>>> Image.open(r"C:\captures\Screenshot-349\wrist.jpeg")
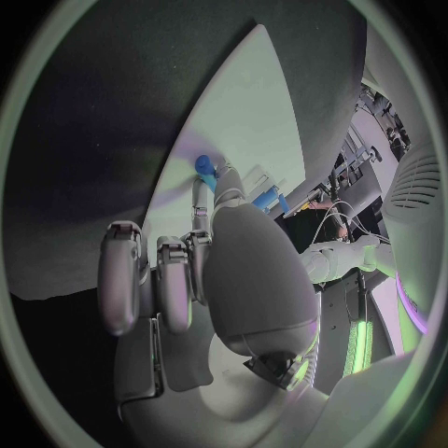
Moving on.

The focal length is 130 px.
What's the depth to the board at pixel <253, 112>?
~8.4 centimeters

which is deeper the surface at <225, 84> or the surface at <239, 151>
the surface at <239, 151>

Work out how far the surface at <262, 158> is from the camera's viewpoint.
~14.2 centimeters

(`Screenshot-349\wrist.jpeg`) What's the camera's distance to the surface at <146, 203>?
~11.4 centimeters

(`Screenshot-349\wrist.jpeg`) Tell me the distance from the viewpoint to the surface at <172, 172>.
~9.9 centimeters

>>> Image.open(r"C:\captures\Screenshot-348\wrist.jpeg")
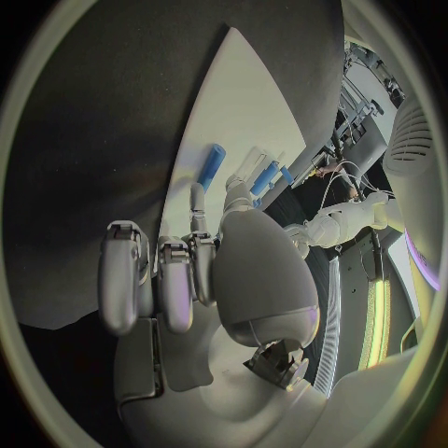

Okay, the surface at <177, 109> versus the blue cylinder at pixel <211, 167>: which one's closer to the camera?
the surface at <177, 109>

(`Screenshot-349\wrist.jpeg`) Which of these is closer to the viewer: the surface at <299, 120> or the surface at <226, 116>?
the surface at <226, 116>

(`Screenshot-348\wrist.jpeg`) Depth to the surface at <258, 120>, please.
~12.0 centimeters

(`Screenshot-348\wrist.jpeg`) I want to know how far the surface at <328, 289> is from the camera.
~201.8 centimeters

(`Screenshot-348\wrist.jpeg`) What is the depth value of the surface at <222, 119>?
~9.5 centimeters

